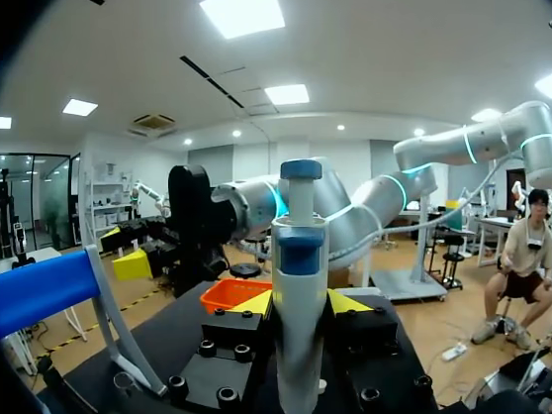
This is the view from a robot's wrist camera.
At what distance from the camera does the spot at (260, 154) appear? 552 centimetres
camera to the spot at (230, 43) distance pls 160 centimetres
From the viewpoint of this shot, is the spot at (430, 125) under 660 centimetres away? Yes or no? yes
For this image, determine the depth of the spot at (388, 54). 160 centimetres
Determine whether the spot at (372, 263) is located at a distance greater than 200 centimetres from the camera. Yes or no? yes
